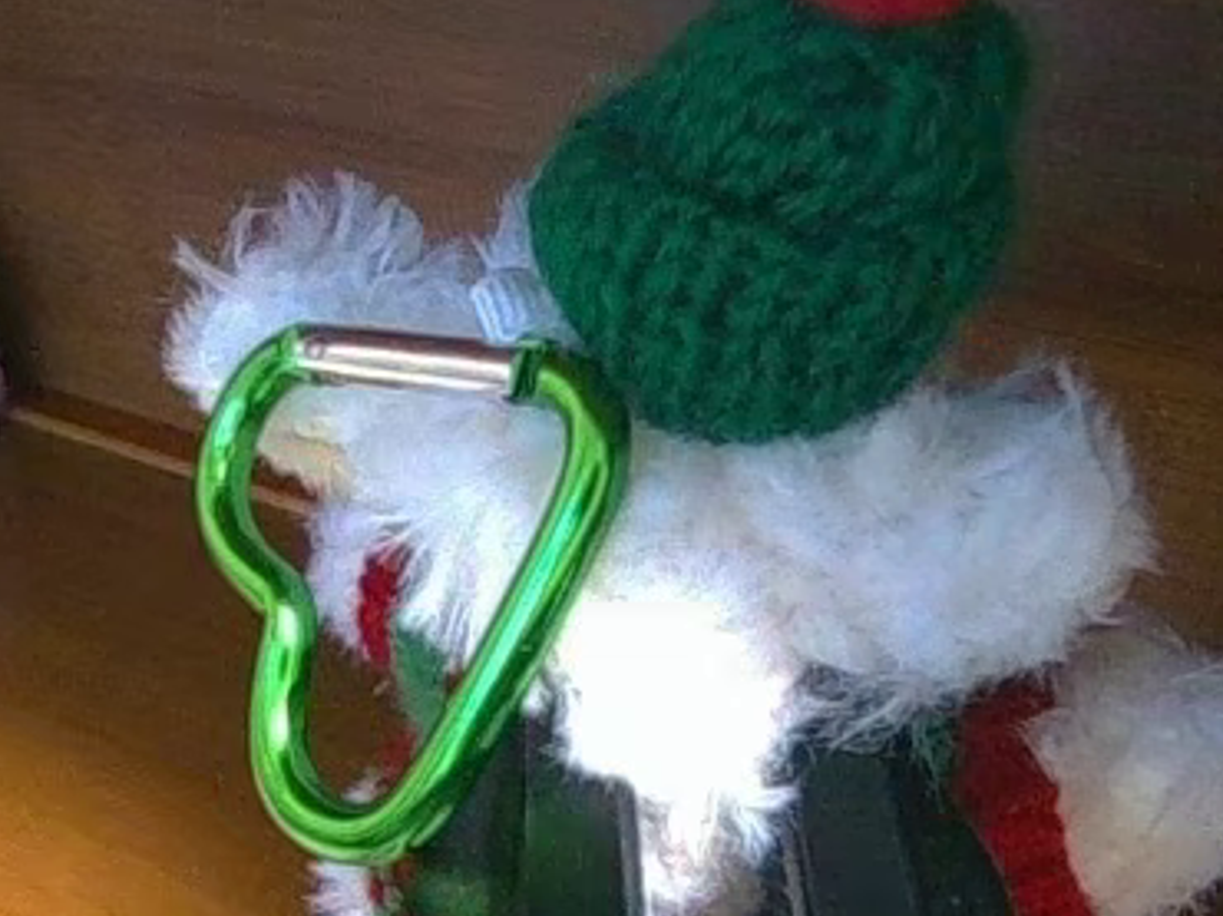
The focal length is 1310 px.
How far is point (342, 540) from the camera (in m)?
0.101
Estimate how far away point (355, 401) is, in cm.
9.9
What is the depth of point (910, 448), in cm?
8.6
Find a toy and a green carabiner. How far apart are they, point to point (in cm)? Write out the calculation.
Toy: pixel (864, 547), depth ≈ 8.5 cm
Green carabiner: pixel (358, 831), depth ≈ 8.7 cm
Difference in the image plane ≈ 3.8 cm
Depth difference = 8.7 - 8.5 = 0.2 cm
Total distance = sqrt(difference in the image plane^2 + depth difference^2) = sqrt(3.8^2 + 0.2^2) = 3.8 cm
